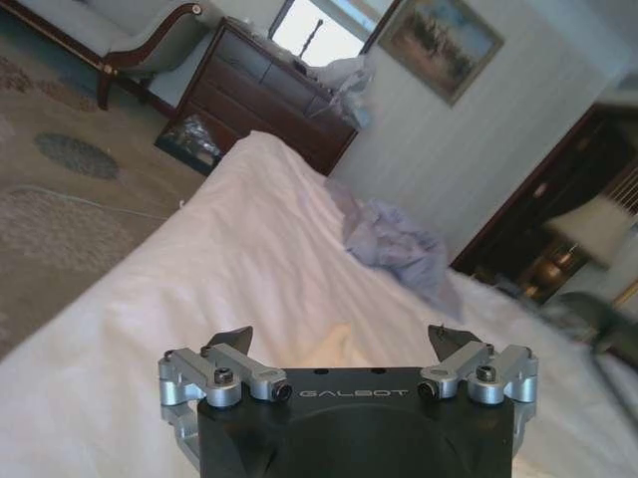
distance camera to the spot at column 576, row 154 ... 128.3 inches
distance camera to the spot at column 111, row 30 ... 94.8 inches
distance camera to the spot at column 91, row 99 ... 96.6 inches
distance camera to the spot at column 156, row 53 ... 94.3 inches
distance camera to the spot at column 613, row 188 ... 102.6 inches
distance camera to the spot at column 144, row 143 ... 94.1 inches
